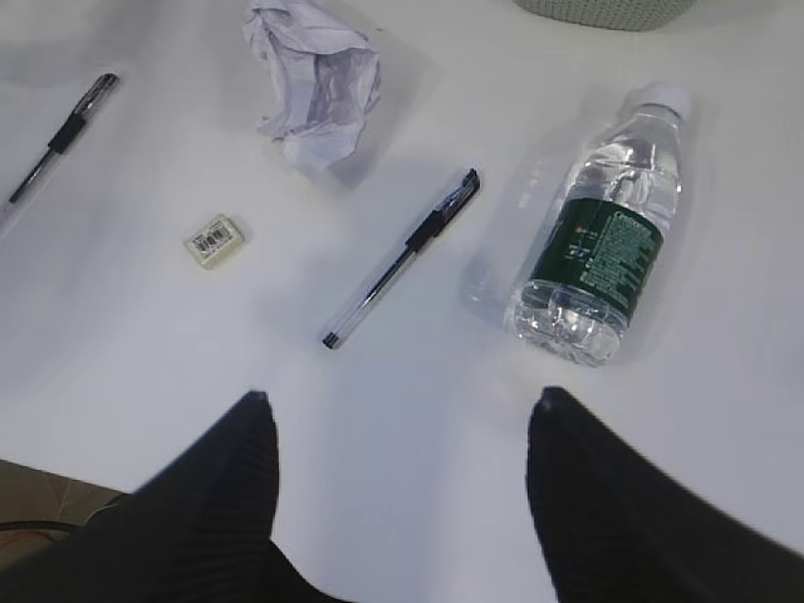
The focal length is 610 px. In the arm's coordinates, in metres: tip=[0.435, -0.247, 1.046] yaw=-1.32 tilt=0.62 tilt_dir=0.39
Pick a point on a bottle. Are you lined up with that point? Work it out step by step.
Bottle: pixel (603, 240)
Spot straight below the gripper: (431, 396)
Gap right in the image: about 0.097 m
Gap up in the image: about 0.083 m
Image right, in the arm's axes = (cos(yaw), sin(yaw)) = (cos(-1.32), sin(-1.32)) = (0.248, -0.969)
Image up, in the arm's axes = (-sin(yaw), cos(yaw)) = (0.969, 0.248)
Move = gap right * image right + gap up * image up = 0.097 * (0.248, -0.969) + 0.083 * (0.969, 0.248) = (0.104, -0.073) m
Target = tip + move = (0.435, -0.247) + (0.104, -0.073) = (0.539, -0.320) m
Distance to move = sqrt(0.104^2 + (-0.073)^2) = 0.127 m
Lined up (within 0.02 m)? 0.127 >= 0.02, so no
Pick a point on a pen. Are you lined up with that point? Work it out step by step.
Pen: pixel (402, 258)
Spot straight below the gripper: (431, 396)
Gap right in the image: about -0.017 m
Gap up in the image: about 0.088 m
Image right, in the arm's axes = (cos(yaw), sin(yaw)) = (cos(-1.32), sin(-1.32)) = (0.248, -0.969)
Image up, in the arm's axes = (-sin(yaw), cos(yaw)) = (0.969, 0.248)
Move = gap right * image right + gap up * image up = -0.017 * (0.248, -0.969) + 0.088 * (0.969, 0.248) = (0.081, 0.038) m
Target = tip + move = (0.435, -0.247) + (0.081, 0.038) = (0.516, -0.209) m
Distance to move = sqrt(0.081^2 + 0.038^2) = 0.089 m
Lined up (within 0.02 m)? 0.089 >= 0.02, so no
